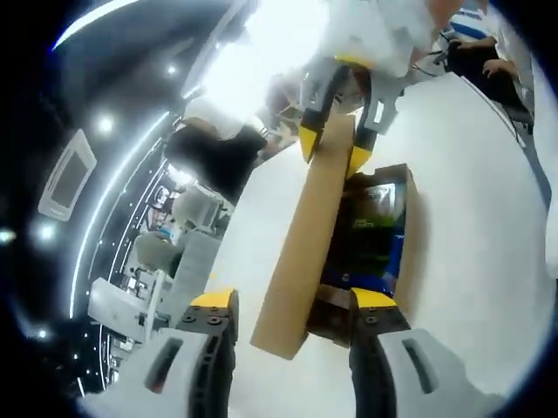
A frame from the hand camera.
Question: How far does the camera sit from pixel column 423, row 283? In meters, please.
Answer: ~0.214 m.

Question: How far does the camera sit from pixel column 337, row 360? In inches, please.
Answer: ~9.8 in.

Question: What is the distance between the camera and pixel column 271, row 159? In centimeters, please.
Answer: ~100.1 cm.

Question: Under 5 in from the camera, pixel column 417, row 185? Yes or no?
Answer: No.

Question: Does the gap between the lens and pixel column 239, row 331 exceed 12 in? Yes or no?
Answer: Yes.

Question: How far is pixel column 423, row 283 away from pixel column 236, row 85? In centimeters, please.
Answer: ~327.2 cm.

